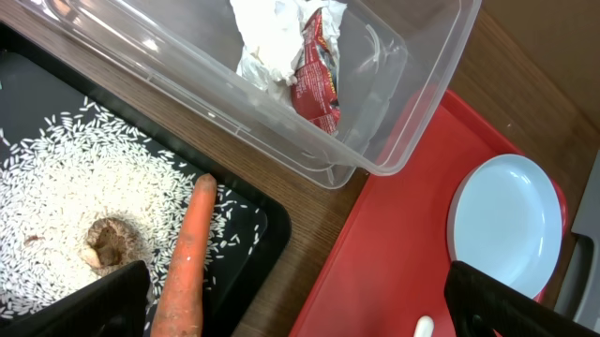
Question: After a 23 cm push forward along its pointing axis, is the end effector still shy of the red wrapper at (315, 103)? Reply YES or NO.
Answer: NO

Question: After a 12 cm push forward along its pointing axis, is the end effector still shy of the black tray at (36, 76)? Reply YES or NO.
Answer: YES

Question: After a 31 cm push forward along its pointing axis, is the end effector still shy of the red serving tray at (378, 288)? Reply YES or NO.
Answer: NO

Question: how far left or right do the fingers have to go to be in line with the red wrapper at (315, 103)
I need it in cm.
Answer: right 1.3 cm

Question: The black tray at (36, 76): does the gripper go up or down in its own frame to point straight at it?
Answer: up

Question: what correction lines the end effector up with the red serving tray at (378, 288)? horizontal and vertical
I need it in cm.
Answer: right 8.3 cm and down 18.4 cm

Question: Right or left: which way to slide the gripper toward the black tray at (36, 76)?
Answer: left

